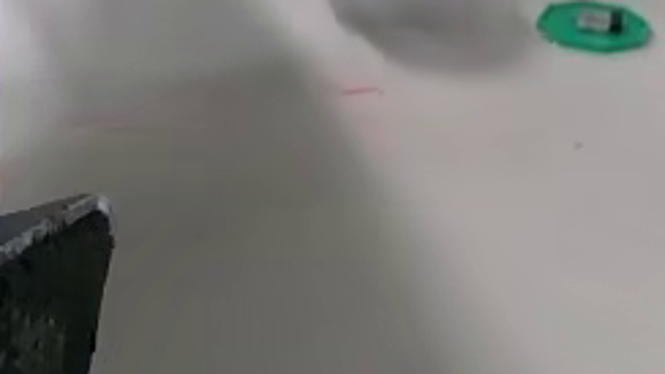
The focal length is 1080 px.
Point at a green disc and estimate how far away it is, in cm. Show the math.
Pixel: (595, 28)
Endpoints: (538, 25), (650, 25)
Size in the image = 650 - 538 = 112 px
Actual size: about 4.9 cm
Depth = focal length * actual size / size in the image = 1080 * 4.9 / 112 = 47.2 cm
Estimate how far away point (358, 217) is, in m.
0.335
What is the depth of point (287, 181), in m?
0.354
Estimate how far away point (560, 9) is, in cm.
47.6
